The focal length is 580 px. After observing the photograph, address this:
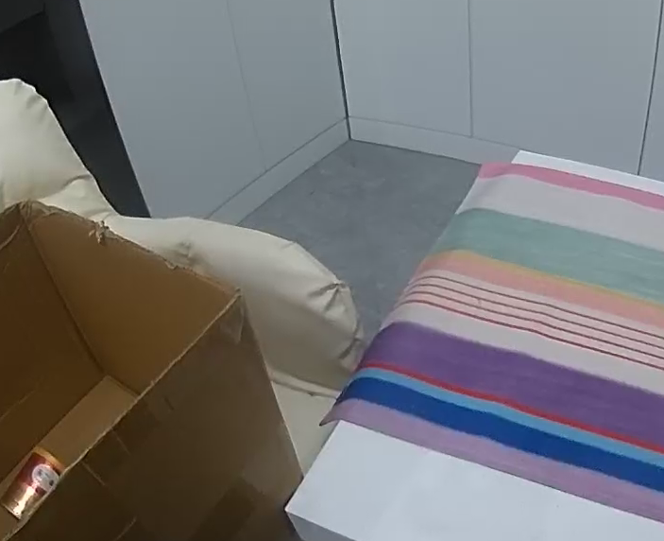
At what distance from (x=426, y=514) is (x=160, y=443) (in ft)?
0.627

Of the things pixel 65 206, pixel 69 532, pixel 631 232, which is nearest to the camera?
pixel 69 532

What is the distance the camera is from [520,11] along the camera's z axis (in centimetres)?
125.6

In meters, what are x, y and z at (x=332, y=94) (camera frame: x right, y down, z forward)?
(-0.015, -0.537, 1.716)

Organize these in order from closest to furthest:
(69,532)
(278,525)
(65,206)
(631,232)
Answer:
(69,532)
(278,525)
(631,232)
(65,206)

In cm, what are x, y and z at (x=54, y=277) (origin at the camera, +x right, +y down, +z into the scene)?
(-26.1, -0.4, 50.2)

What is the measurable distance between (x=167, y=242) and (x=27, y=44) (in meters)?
0.714

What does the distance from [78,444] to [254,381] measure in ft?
0.970

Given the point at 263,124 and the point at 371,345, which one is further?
the point at 263,124

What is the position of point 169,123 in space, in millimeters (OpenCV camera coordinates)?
(-381, -347, 1285)

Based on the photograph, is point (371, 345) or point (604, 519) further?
point (371, 345)

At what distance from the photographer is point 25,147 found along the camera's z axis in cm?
59.8

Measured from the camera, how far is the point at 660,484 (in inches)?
13.17

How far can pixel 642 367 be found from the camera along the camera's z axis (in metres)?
0.418

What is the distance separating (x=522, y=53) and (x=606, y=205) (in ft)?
2.871

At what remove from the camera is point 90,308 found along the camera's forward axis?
1.584 ft

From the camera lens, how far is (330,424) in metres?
0.495

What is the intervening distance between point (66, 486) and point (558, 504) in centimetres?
30.3

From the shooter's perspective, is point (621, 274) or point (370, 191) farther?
point (370, 191)

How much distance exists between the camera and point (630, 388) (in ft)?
1.325

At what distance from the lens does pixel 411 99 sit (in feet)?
5.318

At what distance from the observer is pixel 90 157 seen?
1.143 metres

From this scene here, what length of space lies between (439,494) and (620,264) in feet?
0.989
